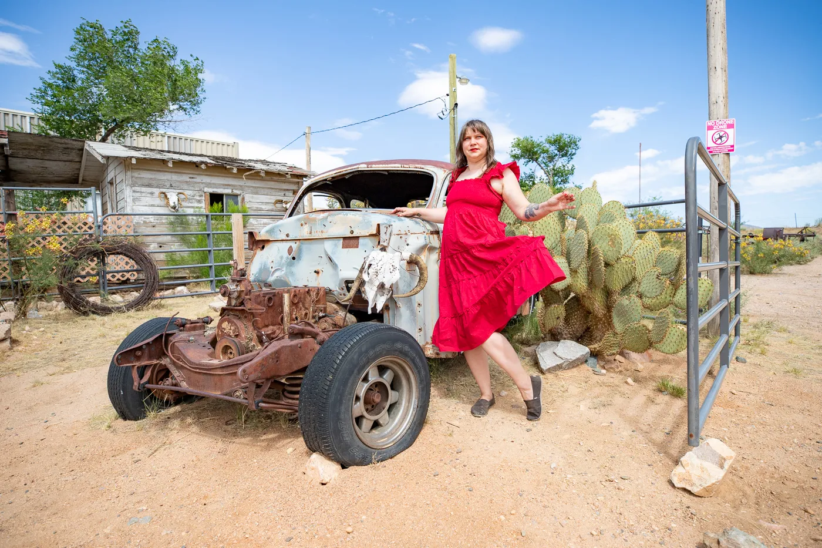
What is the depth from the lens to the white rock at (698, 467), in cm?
212.1
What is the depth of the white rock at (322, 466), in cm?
225.0
